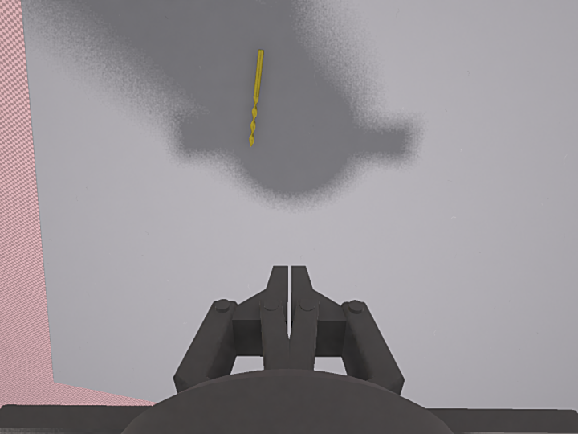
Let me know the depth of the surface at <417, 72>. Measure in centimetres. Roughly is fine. 22 cm
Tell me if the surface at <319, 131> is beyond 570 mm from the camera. no
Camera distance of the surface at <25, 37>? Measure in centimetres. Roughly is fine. 22 cm
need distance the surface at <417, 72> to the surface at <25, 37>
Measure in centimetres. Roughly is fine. 25 cm
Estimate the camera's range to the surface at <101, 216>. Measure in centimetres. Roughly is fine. 28 cm
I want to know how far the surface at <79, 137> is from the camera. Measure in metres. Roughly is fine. 0.25 m
